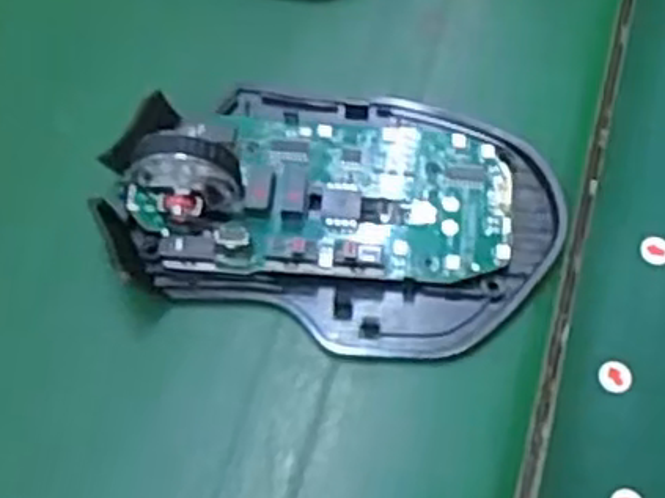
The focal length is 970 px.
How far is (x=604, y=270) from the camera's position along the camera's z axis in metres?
0.25

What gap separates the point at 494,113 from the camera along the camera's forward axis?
0.918ft

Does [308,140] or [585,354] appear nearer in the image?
[585,354]

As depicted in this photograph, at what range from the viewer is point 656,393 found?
23.3cm

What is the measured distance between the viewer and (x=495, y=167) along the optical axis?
25.9 centimetres

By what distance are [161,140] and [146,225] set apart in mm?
31

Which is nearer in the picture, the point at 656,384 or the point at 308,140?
the point at 656,384

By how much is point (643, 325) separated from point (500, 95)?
3.33 inches

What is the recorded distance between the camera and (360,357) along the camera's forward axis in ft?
0.80

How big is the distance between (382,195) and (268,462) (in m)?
0.07

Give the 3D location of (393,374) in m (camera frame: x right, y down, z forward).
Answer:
(0.016, 0.032, 0.243)

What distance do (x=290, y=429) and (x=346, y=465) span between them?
17 millimetres

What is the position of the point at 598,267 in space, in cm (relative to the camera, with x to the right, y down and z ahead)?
(7.1, 0.5, 25.2)

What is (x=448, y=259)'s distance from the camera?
247 mm

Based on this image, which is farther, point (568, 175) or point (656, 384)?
point (568, 175)

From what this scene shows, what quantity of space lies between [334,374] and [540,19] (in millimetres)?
136

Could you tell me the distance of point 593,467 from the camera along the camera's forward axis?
228mm

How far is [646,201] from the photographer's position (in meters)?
0.26

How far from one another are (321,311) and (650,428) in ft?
0.29

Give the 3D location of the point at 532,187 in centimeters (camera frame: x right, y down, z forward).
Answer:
(5.5, -1.7, 26.2)

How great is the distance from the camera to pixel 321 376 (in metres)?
0.24
